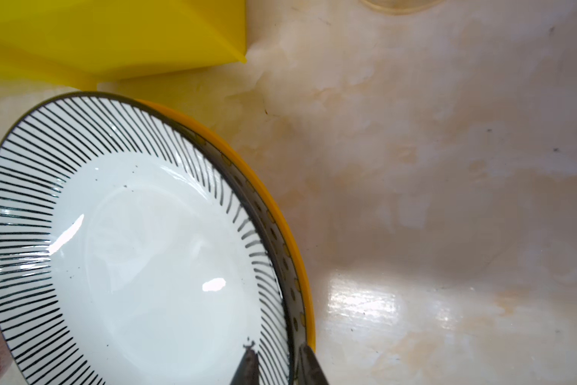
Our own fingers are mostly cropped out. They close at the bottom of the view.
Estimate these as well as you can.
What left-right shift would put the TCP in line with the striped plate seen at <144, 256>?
left: 7.7 centimetres

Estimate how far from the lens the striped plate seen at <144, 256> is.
about 15.2 centimetres

